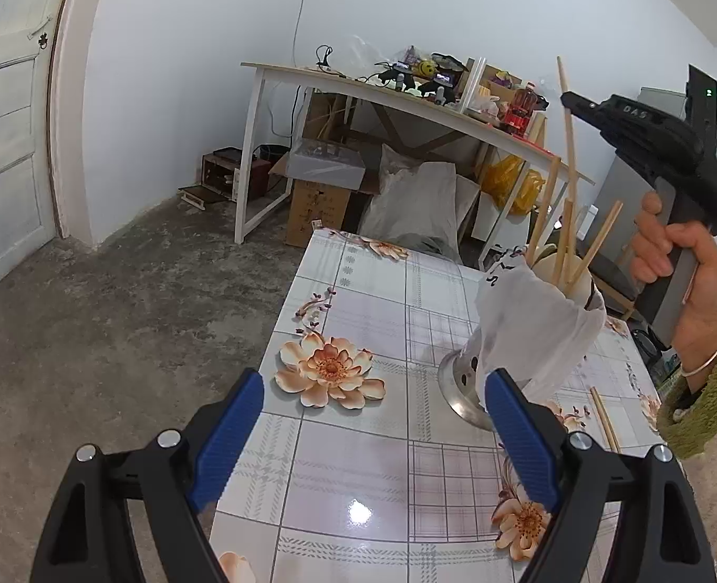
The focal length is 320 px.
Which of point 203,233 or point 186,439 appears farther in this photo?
point 203,233

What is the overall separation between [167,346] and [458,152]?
1846 millimetres

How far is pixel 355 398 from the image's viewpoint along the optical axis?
0.297 m

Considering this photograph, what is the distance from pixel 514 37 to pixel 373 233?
172.0 cm

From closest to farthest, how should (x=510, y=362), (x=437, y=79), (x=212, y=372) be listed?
(x=510, y=362) → (x=212, y=372) → (x=437, y=79)

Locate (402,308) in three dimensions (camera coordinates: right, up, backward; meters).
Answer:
(0.057, -0.022, -0.424)

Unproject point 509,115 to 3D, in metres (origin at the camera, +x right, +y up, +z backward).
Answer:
(0.655, 0.774, -1.150)

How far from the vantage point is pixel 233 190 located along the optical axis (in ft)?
4.886

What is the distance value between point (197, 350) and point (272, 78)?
883 mm

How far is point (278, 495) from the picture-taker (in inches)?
8.11

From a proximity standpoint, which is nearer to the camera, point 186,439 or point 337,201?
point 186,439

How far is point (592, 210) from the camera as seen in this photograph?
1779mm

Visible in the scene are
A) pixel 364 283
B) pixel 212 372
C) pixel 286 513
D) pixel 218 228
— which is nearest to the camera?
pixel 286 513

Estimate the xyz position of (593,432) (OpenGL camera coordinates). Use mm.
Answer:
(311, -190, -316)

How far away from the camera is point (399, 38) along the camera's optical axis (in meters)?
1.652

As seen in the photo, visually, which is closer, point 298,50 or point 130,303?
point 130,303

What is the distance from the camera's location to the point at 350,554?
0.178 meters

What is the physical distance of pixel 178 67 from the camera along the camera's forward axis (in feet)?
3.329

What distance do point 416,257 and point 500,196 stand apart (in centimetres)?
143.6

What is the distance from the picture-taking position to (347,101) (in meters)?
1.796

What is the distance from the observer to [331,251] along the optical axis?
0.473 meters

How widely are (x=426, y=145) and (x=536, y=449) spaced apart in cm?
192.0

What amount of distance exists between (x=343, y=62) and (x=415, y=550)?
4.946 feet
